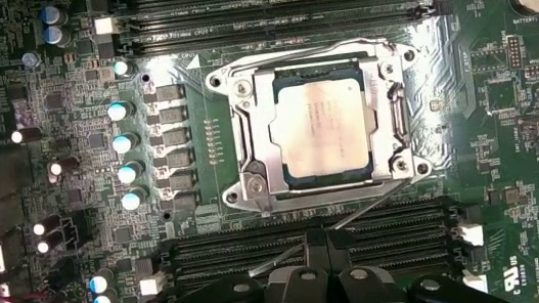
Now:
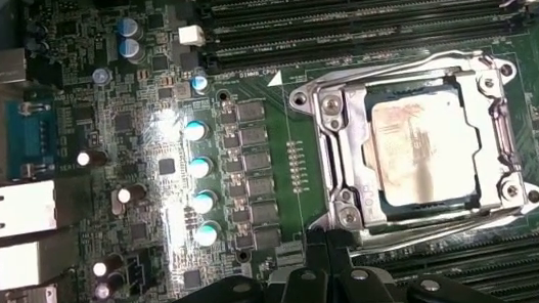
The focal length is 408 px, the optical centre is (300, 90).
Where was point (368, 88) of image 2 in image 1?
[278, 72]
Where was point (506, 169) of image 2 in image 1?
[399, 145]
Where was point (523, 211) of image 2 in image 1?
[411, 181]
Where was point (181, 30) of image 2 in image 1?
[96, 22]
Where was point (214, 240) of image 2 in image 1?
[139, 203]
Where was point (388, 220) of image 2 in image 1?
[290, 189]
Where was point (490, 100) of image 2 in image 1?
[389, 85]
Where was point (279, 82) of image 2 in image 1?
[197, 65]
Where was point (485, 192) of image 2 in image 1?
[377, 167]
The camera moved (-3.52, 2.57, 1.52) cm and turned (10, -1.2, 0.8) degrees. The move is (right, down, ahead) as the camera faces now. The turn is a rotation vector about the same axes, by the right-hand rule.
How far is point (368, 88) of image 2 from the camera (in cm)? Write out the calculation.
In image 1: (278, 72)
Lens distortion: small
Without the rotation = (278, 72) rotated by (-10, 1.2, -0.8) degrees = (287, 144)
Shift in x = 287 − 368 = -81 px
Pixels from centre = 287 − 300 = -13 px
Depth = (focal length × move right − pixels from centre × move ahead) / shift = (408 × (-3.52) − (-13) × 1.52) / (-81) = (-1436.16 − (-19.76)) / (-81) = -1416.4 / (-81) = 17.5 cm
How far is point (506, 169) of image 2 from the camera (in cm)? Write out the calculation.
In image 1: (399, 145)
Lens distortion: small
Without the rotation = (399, 145) rotated by (-10, 1.2, -0.8) degrees = (414, 219)
Shift in x = 414 − 506 = -92 px
Pixels from centre = 414 − 300 = 114 px
Depth = (focal length × move right − pixels from centre × move ahead) / shift = (408 × (-3.52) − 114 × 1.52) / (-92) = (-1436.16 − 173.28) / (-92) = -1609.44 / (-92) = 17.5 cm
